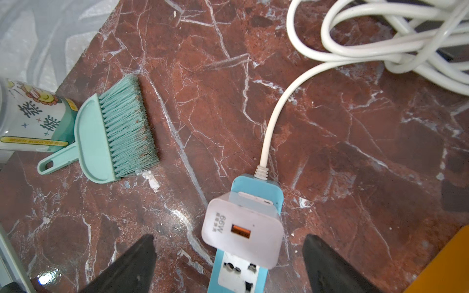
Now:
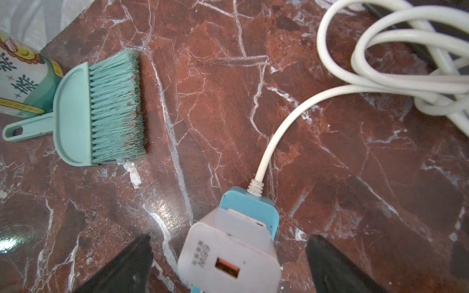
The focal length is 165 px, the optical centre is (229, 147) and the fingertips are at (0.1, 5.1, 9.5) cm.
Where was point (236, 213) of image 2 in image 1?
[245, 195]
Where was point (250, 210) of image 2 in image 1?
[257, 191]
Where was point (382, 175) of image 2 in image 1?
[367, 135]
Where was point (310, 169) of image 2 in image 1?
[303, 144]
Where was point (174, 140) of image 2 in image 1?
[181, 144]
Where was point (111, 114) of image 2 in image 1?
[124, 132]
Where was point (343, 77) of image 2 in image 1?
[316, 57]
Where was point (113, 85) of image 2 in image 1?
[122, 108]
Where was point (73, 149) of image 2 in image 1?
[98, 169]
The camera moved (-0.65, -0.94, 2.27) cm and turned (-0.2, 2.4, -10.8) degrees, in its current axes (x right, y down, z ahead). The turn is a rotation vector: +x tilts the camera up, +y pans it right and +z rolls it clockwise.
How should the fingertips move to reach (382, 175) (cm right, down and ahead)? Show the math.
In image 1: (367, 135)
Lens distortion: small
Corrected for the turn = (367, 135) rotated by (0.2, -2.4, 10.8) degrees = (356, 159)
Parallax in x = 356 - 382 = -26 px
Pixels from centre = 356 - 229 = 127 px
Depth = (focal length * move right - pixels from centre * move ahead) / parallax = (165 * (-0.65) - 127 * 2.27) / (-26) = (-107.25 - 288.29) / (-26) = -395.54 / (-26) = 15.2 cm
Right of the camera ~ 14.2 cm
Down from the camera ~ 2.4 cm
From the fingertips = (right, down, depth) - fingertips = (14.2, 2.4, 15.2) - (0.1, 5.1, 9.5) = (14.1, -2.7, 5.7) cm
Between the fingers? no
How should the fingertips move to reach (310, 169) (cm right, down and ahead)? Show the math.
In image 1: (303, 144)
Lens distortion: small
Corrected for the turn = (303, 144) rotated by (0.2, -2.4, 10.8) degrees = (294, 157)
Parallax in x = 294 - 310 = -16 px
Pixels from centre = 294 - 229 = 65 px
Depth = (focal length * move right - pixels from centre * move ahead) / parallax = (165 * (-0.65) - 65 * 2.27) / (-16) = (-107.25 - 147.55) / (-16) = -254.8 / (-16) = 15.9 cm
Right of the camera ~ 7.9 cm
Down from the camera ~ 2.0 cm
From the fingertips = (right, down, depth) - fingertips = (7.9, 2.0, 15.9) - (0.1, 5.1, 9.5) = (7.8, -3.1, 6.4) cm
Between the fingers? no
